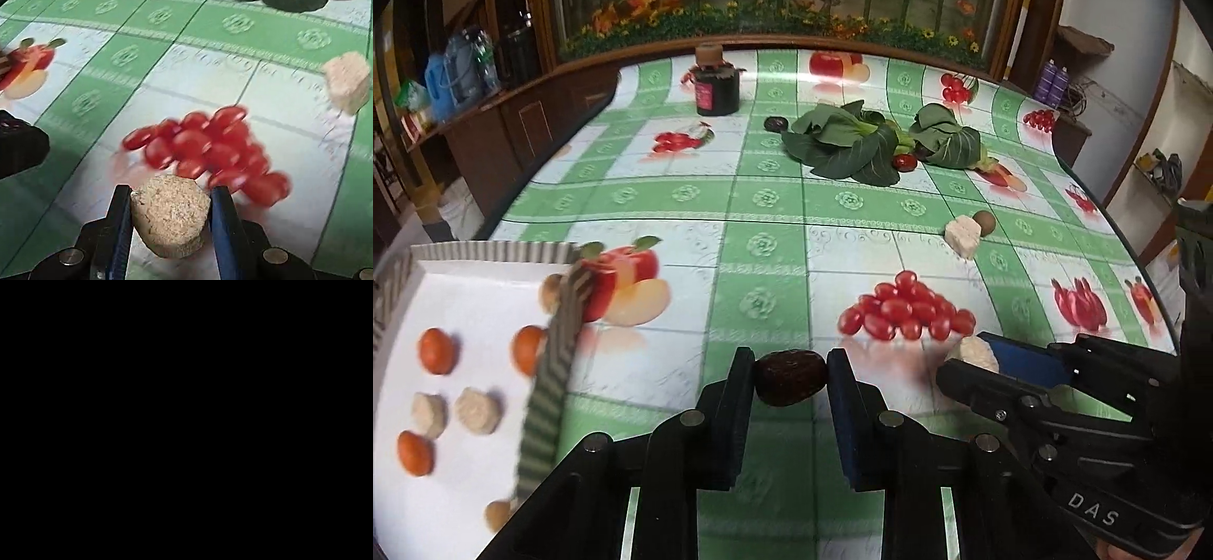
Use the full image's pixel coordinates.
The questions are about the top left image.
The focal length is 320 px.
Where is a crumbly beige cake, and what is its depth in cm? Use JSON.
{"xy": [171, 221], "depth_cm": 10.9}
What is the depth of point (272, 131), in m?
0.164
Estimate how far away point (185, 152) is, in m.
0.170
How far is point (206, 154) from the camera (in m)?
0.166
